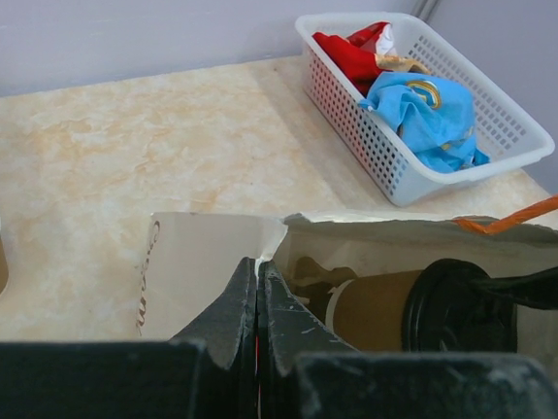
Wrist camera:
> Quick one: depth of point (316, 36)?
It's about 61.0 cm away.
> What's the z-distance of point (86, 83) from the camera?
About 59.0 cm.
> If I'm looking through this camera, how far away is point (121, 241)?
Somewhere near 44.6 cm.
> Estimate the distance between the camera and point (68, 321).
38.0 cm or so.
> If I'm looking through this camera, how far away is point (300, 177)?
Roughly 58.0 cm from the viewpoint.
